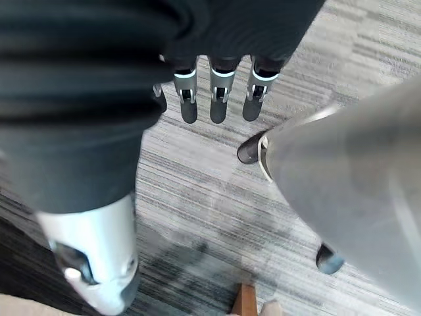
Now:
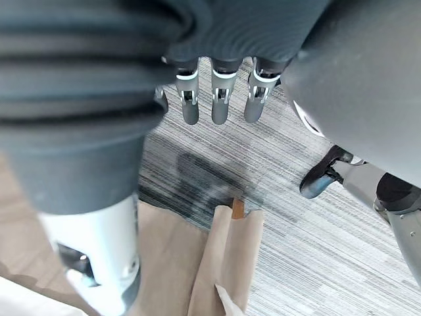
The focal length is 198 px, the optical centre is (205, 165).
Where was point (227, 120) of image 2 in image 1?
[222, 194]
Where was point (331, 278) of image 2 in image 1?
out of view
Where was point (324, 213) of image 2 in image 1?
[352, 290]
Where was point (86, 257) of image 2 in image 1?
on the gripper
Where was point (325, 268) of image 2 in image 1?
out of view
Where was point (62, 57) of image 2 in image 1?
on the gripper
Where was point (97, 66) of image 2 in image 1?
on the gripper
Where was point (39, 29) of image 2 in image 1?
on the gripper
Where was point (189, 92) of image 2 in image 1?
on the gripper
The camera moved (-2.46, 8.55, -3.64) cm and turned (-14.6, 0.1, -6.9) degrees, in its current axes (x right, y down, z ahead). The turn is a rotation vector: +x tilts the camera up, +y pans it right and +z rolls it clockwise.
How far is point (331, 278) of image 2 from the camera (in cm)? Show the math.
Same point in image 1: out of view, so can't triangulate
Depth: about 70.8 cm
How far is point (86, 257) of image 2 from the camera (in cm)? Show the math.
Same point in image 1: it moves with the camera, so can't triangulate
Depth: about 6.7 cm
